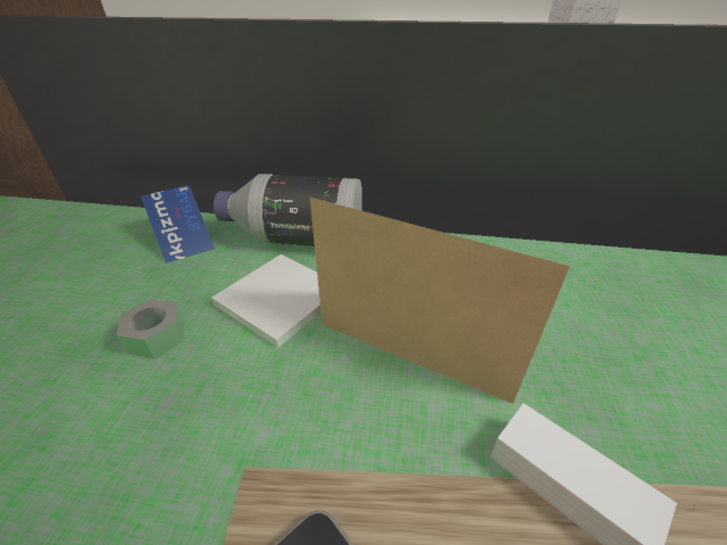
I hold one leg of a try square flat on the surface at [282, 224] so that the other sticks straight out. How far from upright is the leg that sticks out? 84°
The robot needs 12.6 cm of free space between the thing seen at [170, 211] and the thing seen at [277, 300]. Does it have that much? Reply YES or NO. NO
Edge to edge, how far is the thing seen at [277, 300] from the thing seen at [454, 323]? 0.5 cm
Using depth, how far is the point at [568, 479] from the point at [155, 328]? 26.9 cm
